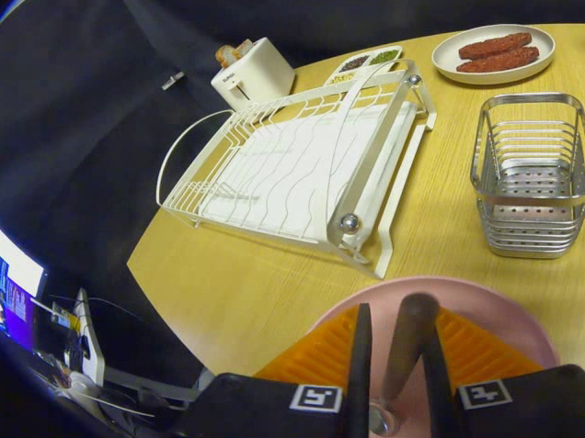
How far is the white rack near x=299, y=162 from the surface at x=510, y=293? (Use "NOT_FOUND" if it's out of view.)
About 36.4 cm apart.

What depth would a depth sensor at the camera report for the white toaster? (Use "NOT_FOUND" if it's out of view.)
Maybe 55.6 cm.

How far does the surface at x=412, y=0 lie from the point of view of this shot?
Depth: 45.3 cm.

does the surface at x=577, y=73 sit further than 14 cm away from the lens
Yes.

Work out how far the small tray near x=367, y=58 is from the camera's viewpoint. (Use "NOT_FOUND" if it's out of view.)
I'd estimate 52.8 cm.

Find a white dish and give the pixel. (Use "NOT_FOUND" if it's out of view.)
x=495, y=78

